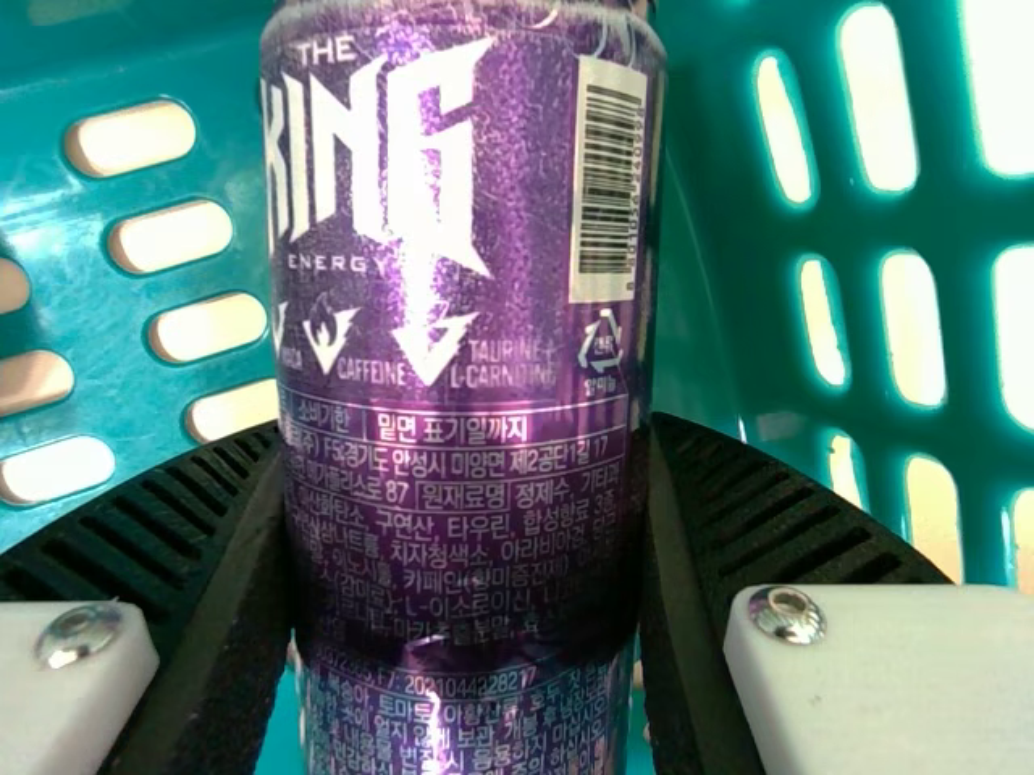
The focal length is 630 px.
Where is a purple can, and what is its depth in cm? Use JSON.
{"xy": [461, 146], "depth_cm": 7.3}
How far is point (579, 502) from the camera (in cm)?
8.6
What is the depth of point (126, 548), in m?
0.084
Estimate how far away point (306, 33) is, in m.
0.074
